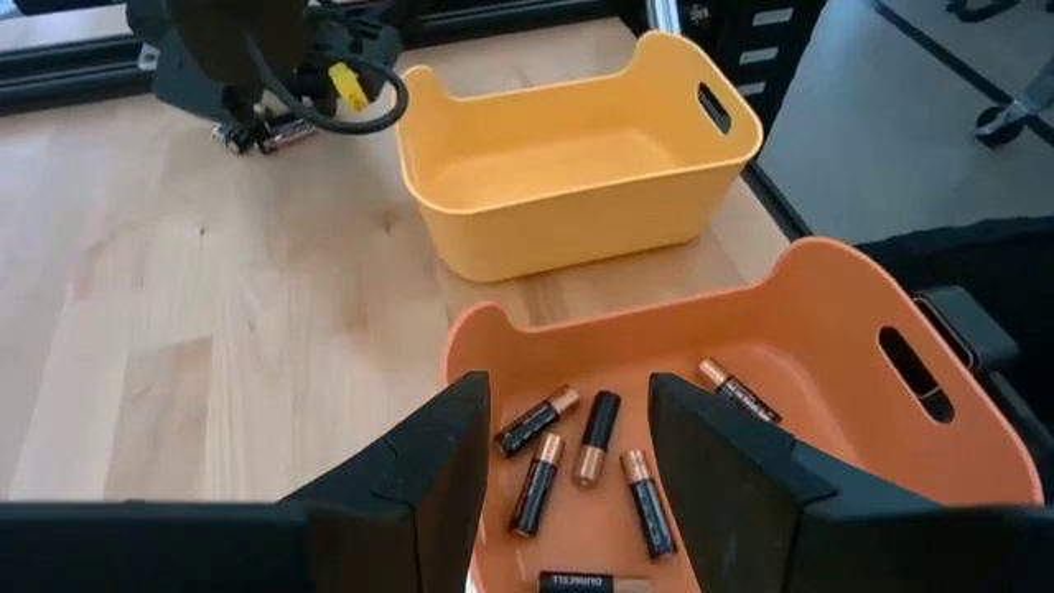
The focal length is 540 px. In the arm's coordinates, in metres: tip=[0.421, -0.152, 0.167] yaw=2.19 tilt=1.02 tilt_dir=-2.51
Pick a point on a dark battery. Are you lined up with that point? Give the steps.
Dark battery: at (539, 478)
Spot straight below the gripper: (563, 576)
Gap right in the image ≈ -0.011 m
Gap up in the image ≈ 0.042 m
Image right, in the arm's axes = (cos(yaw), sin(yaw)) = (cos(2.19), sin(2.19)) = (-0.580, 0.814)
Image up, in the arm's axes = (-sin(yaw), cos(yaw)) = (-0.814, -0.580)
Move = gap right · image right + gap up · image up = -0.011 · (-0.580, 0.814) + 0.042 · (-0.814, -0.580) = (-0.028, -0.033) m
Target = tip + move = (0.421, -0.152) + (-0.028, -0.033) = (0.393, -0.185) m
Distance to move = √((-0.028)² + (-0.033)²) = 0.043 m
Lined up (within 0.02 m)? 0.043 ≥ 0.02, so no
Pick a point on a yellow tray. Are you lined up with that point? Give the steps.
Yellow tray: at (568, 173)
Spot straight below the gripper: (563, 576)
Gap right in the image ≈ 0.013 m
Gap up in the image ≈ 0.270 m
Image right, in the arm's axes = (cos(yaw), sin(yaw)) = (cos(2.19), sin(2.19)) = (-0.580, 0.814)
Image up, in the arm's axes = (-sin(yaw), cos(yaw)) = (-0.814, -0.580)
Move = gap right · image right + gap up · image up = 0.013 · (-0.580, 0.814) + 0.270 · (-0.814, -0.580) = (-0.227, -0.146) m
Target = tip + move = (0.421, -0.152) + (-0.227, -0.146) = (0.194, -0.298) m
Distance to move = √((-0.227)² + (-0.146)²) = 0.270 m
Lined up (within 0.02 m)? 0.270 ≥ 0.02, so no
